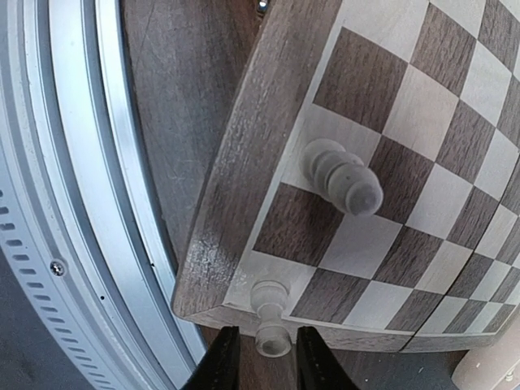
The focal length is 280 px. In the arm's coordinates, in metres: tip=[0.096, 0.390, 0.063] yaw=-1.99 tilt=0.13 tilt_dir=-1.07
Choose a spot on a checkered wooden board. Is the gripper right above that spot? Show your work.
Checkered wooden board: pixel (414, 88)
Spot straight below the gripper: (268, 340)
Gap right in the picture ≈ 0.061 m
Gap up in the picture ≈ 0.089 m
Picture right, in the arm's axes = (cos(yaw), sin(yaw)) = (cos(-1.99), sin(-1.99)) = (-0.407, -0.913)
Picture up, in the arm's axes = (-sin(yaw), cos(yaw)) = (0.913, -0.407)
Move = gap right × picture right + gap up × picture up = 0.061 × (-0.407, -0.913) + 0.089 × (0.913, -0.407) = (0.056, -0.092) m
Goal = tip + move = (0.096, 0.390) + (0.056, -0.092) = (0.152, 0.298) m
Distance to move = √(0.056² + (-0.092)²) = 0.108 m
Lined up (within 0.02 m)? 0.108 ≥ 0.02, so no
